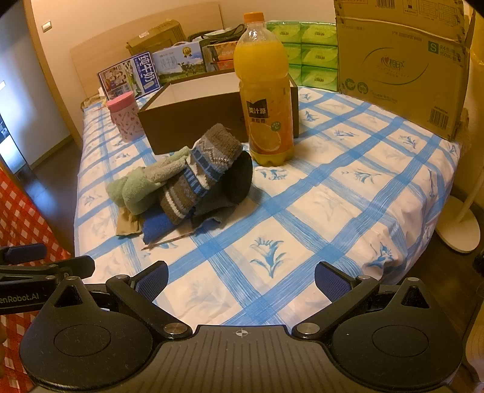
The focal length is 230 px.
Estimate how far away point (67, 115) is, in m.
1.331
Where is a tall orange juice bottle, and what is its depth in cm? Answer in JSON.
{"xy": [261, 64], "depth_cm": 28.4}
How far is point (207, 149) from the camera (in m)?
0.296
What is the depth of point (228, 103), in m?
0.407
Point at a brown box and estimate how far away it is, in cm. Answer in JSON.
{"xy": [168, 33], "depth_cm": 123.3}
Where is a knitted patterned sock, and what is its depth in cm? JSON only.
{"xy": [214, 153], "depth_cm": 28.4}
